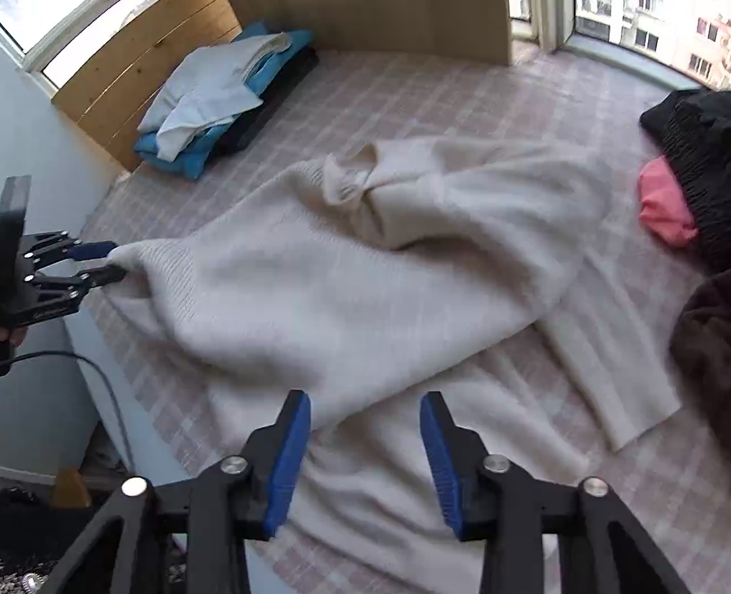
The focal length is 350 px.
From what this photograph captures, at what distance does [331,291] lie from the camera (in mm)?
258

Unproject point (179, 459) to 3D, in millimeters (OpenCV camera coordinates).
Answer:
(-175, 151, 261)

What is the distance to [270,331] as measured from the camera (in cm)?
24.3

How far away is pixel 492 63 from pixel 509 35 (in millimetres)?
49

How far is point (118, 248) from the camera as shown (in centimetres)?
27.6

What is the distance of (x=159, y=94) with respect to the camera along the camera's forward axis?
44.6 centimetres

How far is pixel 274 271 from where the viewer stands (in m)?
0.277

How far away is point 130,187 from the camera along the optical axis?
51.5 cm

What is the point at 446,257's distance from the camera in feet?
0.813

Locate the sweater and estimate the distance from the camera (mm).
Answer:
[362,272], 258 mm

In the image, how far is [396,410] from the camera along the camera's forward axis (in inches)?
8.91

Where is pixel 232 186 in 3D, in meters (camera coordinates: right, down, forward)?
(-0.164, -0.138, 0.386)

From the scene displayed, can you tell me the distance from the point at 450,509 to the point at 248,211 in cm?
30.7

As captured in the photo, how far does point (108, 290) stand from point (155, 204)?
0.702 ft

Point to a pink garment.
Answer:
(662, 207)

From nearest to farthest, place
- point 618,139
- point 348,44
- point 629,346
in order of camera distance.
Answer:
1. point 629,346
2. point 618,139
3. point 348,44

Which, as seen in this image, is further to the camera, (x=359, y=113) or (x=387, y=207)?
(x=359, y=113)

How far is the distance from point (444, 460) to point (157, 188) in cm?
56.8

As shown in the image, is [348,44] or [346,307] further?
[348,44]
